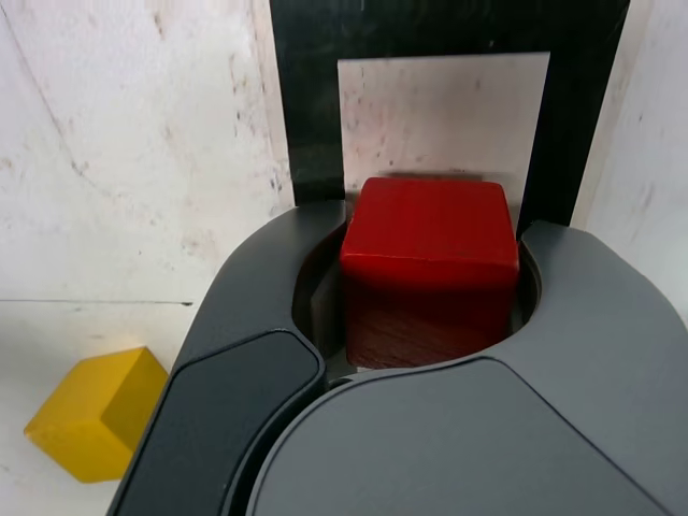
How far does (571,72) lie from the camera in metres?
0.118

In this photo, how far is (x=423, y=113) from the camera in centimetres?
12.7

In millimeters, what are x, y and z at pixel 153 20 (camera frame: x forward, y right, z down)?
(119, -54, -68)

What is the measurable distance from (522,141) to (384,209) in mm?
54

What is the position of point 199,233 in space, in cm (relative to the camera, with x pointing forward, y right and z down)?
(15.8, -5.3, -0.9)

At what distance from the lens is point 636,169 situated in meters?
0.132

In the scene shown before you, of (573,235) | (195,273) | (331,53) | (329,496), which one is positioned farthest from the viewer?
(195,273)

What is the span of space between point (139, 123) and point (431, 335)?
11.3 cm

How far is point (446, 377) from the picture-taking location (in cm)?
6.3

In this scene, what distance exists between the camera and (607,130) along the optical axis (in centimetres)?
12.6

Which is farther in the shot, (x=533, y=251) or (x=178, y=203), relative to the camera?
(x=178, y=203)

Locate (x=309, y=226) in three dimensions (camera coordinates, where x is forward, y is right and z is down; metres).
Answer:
(0.107, -0.008, -0.008)

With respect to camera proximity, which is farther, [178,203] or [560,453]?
[178,203]

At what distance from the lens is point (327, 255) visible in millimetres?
102

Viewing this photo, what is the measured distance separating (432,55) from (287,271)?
0.076m

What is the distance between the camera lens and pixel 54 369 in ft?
0.686

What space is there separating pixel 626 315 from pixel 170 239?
146mm

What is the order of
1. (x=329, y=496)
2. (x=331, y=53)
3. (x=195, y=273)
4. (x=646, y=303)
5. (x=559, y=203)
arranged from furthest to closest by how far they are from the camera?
(x=195, y=273)
(x=559, y=203)
(x=331, y=53)
(x=646, y=303)
(x=329, y=496)

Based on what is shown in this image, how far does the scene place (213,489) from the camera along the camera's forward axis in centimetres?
5.5

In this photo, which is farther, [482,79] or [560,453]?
[482,79]

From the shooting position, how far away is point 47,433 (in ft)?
0.571

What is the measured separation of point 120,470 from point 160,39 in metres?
0.176
